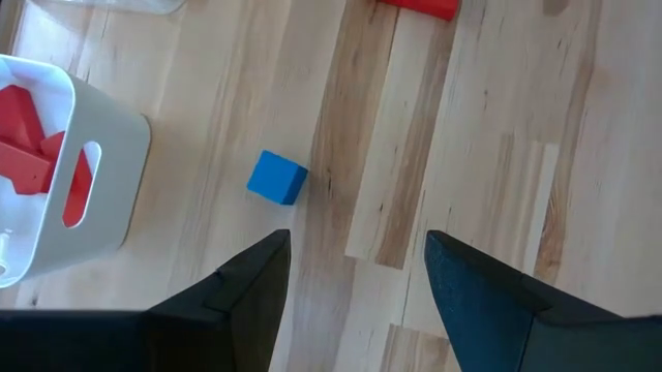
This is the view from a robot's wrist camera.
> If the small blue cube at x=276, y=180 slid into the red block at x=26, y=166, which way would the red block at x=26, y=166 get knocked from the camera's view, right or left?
Left
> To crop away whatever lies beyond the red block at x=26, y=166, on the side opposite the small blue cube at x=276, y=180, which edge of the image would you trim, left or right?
Left
